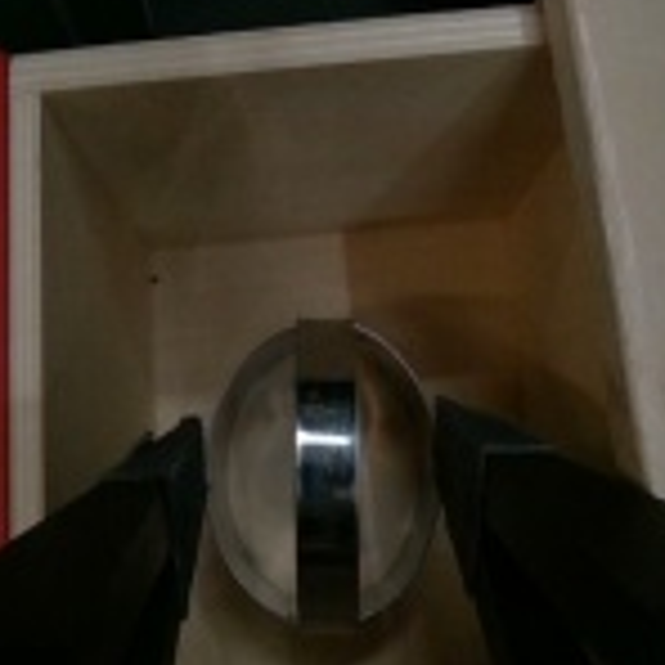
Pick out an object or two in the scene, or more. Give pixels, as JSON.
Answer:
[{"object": "open drawer", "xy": [294, 190]}, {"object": "round metal cutter", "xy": [325, 505]}]

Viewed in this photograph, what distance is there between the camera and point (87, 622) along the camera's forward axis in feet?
0.246

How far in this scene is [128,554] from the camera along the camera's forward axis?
0.089 meters

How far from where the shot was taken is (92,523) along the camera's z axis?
95 millimetres

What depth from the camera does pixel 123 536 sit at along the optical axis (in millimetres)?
92

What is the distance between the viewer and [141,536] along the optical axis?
0.094 meters

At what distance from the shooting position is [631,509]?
9.7 centimetres

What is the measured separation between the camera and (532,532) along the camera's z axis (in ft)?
0.333
